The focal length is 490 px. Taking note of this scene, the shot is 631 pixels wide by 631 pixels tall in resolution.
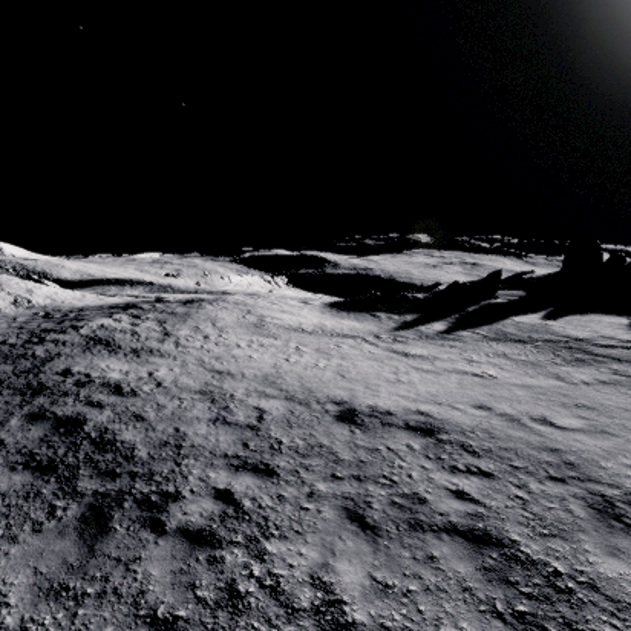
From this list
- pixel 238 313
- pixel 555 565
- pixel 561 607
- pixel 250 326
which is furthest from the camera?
pixel 238 313

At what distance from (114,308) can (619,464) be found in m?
25.9

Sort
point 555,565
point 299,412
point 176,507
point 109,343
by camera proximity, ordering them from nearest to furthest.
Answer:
point 555,565 → point 176,507 → point 299,412 → point 109,343

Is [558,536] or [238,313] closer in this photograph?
[558,536]

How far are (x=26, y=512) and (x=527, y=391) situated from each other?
12945 mm

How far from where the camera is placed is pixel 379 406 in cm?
1290

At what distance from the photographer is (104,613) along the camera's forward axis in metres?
6.00

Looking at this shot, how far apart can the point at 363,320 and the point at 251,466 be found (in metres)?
19.9

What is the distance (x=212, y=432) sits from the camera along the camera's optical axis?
11048 mm

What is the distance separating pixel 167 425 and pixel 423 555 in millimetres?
6766

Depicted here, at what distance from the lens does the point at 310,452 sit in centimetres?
1013

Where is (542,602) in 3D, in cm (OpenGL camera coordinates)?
(282, -356, -591)

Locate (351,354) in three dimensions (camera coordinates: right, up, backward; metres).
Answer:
(1.45, -1.58, -19.24)

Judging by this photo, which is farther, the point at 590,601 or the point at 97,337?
the point at 97,337

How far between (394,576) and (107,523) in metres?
4.46

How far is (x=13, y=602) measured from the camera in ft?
20.4

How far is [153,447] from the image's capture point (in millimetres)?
10252

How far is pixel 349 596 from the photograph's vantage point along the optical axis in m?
6.14

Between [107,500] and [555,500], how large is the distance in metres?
7.59

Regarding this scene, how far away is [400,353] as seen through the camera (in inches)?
789

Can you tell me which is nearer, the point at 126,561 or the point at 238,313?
the point at 126,561

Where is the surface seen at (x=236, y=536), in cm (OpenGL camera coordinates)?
(-116, -332, -736)

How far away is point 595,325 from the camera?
26.8 metres
